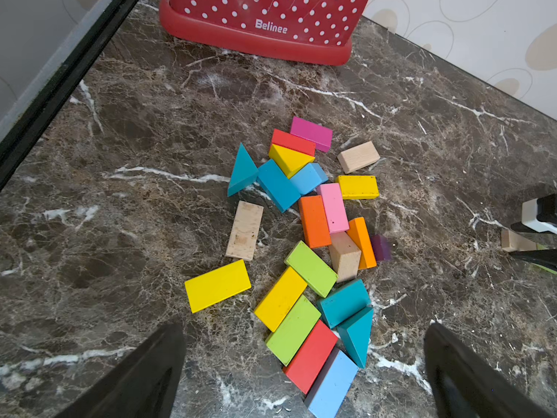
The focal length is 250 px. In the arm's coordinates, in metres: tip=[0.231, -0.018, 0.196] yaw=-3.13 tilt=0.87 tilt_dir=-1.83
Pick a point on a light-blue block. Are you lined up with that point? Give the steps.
Light-blue block: at (324, 398)
Spot straight below the gripper: (247, 310)
Offset right in the picture ≈ 0.081 m
Offset up in the picture ≈ -0.079 m
Picture right, in the arm's axes = (cos(yaw), sin(yaw)) = (cos(-3.13), sin(-3.13)) = (-1.000, -0.012)
Picture up, in the arm's axes = (-sin(yaw), cos(yaw)) = (0.012, -1.000)
Move = offset right * picture right + offset up * picture up = 0.081 * (-1.000, -0.012) + (-0.079) * (0.012, -1.000) = (-0.082, 0.078) m
New position = tip + move = (0.231, -0.018) + (-0.082, 0.078) = (0.149, 0.060) m
Distance to move = sqrt((-0.082)^2 + 0.078^2) = 0.113 m
Lined up (within 0.02 m)? 0.113 >= 0.02, so no
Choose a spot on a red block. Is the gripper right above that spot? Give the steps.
Red block: at (305, 366)
Spot straight below the gripper: (247, 310)
Offset right in the picture ≈ 0.060 m
Offset up in the picture ≈ -0.051 m
Picture right, in the arm's axes = (cos(yaw), sin(yaw)) = (cos(-3.13), sin(-3.13)) = (-1.000, -0.012)
Picture up, in the arm's axes = (-sin(yaw), cos(yaw)) = (0.012, -1.000)
Move = offset right * picture right + offset up * picture up = 0.060 * (-1.000, -0.012) + (-0.051) * (0.012, -1.000) = (-0.061, 0.050) m
New position = tip + move = (0.231, -0.018) + (-0.061, 0.050) = (0.170, 0.032) m
Distance to move = sqrt((-0.061)^2 + 0.050^2) = 0.079 m
Lined up (within 0.02 m)? 0.079 >= 0.02, so no
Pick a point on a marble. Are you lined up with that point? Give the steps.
Marble: at (106, 222)
Spot straight below the gripper: (247, 310)
Offset right in the picture ≈ -0.148 m
Offset up in the picture ≈ 0.081 m
Picture right, in the arm's axes = (cos(yaw), sin(yaw)) = (cos(-3.13), sin(-3.13)) = (-1.000, -0.012)
Picture up, in the arm's axes = (-sin(yaw), cos(yaw)) = (0.012, -1.000)
Move = offset right * picture right + offset up * picture up = -0.148 * (-1.000, -0.012) + 0.081 * (0.012, -1.000) = (0.149, -0.079) m
New position = tip + move = (0.231, -0.018) + (0.149, -0.079) = (0.380, -0.097) m
Distance to move = sqrt(0.149^2 + (-0.079)^2) = 0.169 m
Lined up (within 0.02 m)? 0.169 >= 0.02, so no
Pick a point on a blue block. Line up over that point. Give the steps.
Blue block: at (273, 181)
Spot straight below the gripper: (247, 310)
Offset right in the picture ≈ 0.021 m
Offset up in the picture ≈ 0.138 m
Picture right, in the arm's axes = (cos(yaw), sin(yaw)) = (cos(-3.13), sin(-3.13)) = (-1.000, -0.012)
Picture up, in the arm's axes = (-sin(yaw), cos(yaw)) = (0.012, -1.000)
Move = offset right * picture right + offset up * picture up = 0.021 * (-1.000, -0.012) + 0.138 * (0.012, -1.000) = (-0.019, -0.138) m
New position = tip + move = (0.231, -0.018) + (-0.019, -0.138) = (0.212, -0.156) m
Distance to move = sqrt((-0.019)^2 + (-0.138)^2) = 0.139 m
Lined up to begin with (within 0.02 m)? 0.139 >= 0.02, so no
